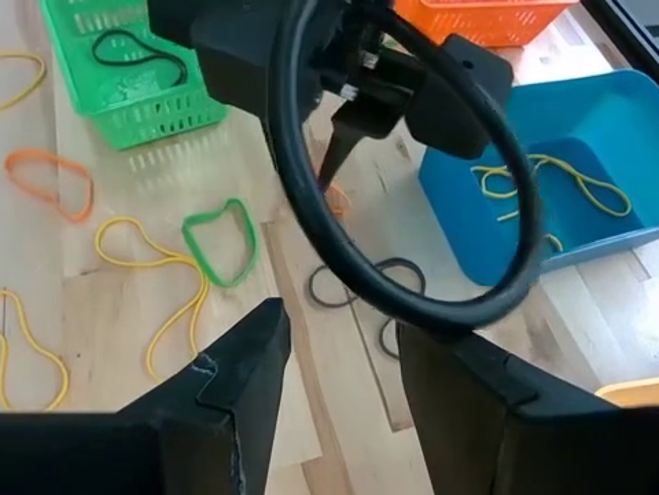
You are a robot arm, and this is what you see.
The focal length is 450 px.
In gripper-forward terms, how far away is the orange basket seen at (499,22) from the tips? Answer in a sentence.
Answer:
Along the gripper's pointing direction, the orange basket seen at (499,22) lies ahead of the fingertips by 34.4 centimeters.
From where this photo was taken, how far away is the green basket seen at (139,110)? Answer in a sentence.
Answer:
From the lens, the green basket seen at (139,110) is about 29.5 centimeters away.
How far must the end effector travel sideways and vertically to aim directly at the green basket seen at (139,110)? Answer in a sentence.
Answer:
The gripper is lined up with the green basket seen at (139,110) once it moves 12.2 centimeters to the left and 3.4 centimeters up.
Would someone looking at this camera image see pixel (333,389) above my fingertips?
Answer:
No.
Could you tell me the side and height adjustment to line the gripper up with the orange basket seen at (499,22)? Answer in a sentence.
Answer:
In the wrist camera view, aligning the jaws with the orange basket seen at (499,22) takes a move of 16.0 centimeters to the right and 10.1 centimeters up.
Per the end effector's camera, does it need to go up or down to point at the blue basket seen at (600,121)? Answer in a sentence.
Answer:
The gripper, to aim squarely at the blue basket seen at (600,121), must move in the image up.
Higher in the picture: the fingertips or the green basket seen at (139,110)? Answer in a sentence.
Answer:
The green basket seen at (139,110) is higher in the picture.
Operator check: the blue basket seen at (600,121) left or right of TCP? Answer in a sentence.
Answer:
In the photo, the blue basket seen at (600,121) is found to the right of the gripper.
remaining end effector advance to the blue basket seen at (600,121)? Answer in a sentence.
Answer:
For the fingertips to be even with the blue basket seen at (600,121), the arm must advance 28.5 centimeters.
